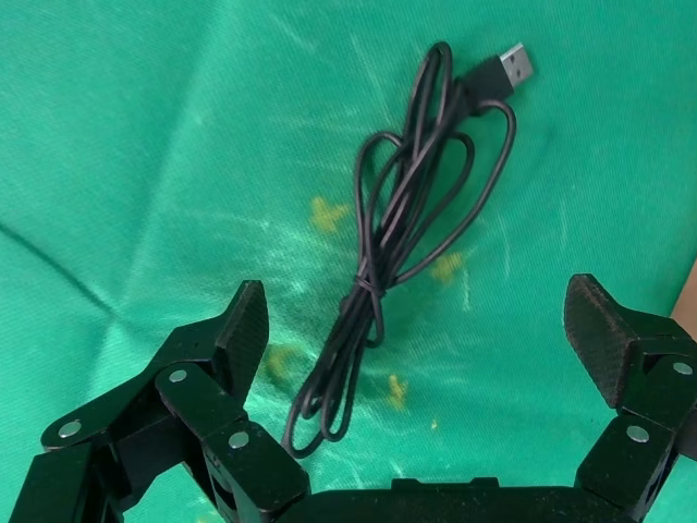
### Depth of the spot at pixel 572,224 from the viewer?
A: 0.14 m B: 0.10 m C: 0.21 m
C

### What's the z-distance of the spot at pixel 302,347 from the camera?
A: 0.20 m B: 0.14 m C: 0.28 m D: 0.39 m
A

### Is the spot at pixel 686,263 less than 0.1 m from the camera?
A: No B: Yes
A

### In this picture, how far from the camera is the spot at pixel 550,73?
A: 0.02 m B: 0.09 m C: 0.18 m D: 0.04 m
C

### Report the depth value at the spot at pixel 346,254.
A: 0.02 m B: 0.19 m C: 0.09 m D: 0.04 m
B

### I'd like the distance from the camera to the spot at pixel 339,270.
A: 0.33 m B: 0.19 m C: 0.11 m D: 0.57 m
B

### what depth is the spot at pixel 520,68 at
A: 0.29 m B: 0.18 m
B

